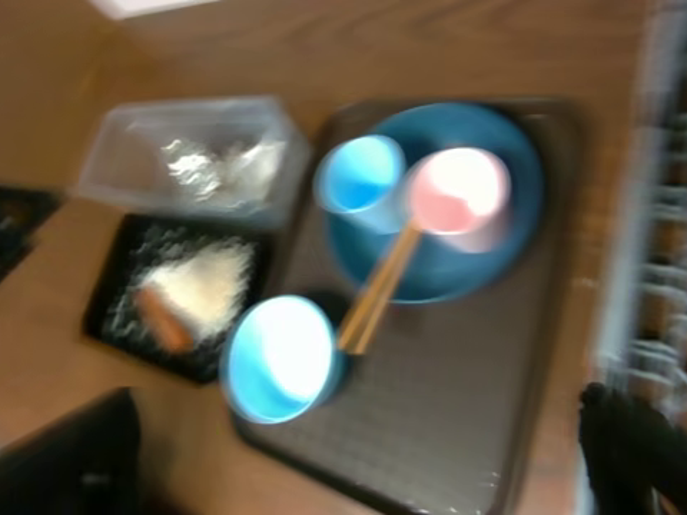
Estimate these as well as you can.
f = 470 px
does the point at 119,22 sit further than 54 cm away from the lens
Yep.

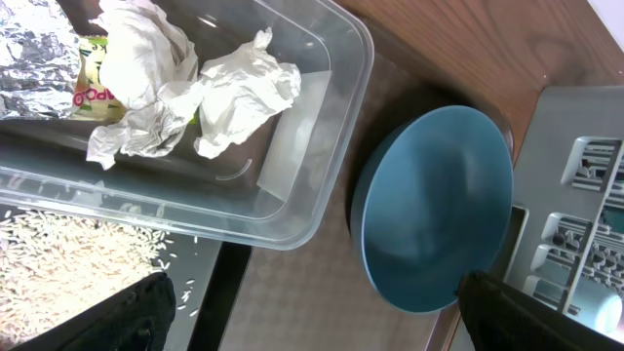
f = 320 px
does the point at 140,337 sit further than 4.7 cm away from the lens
Yep.

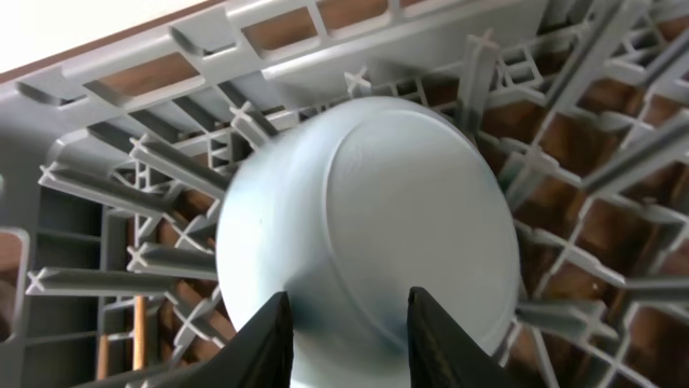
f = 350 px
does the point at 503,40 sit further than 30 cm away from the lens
Nope.

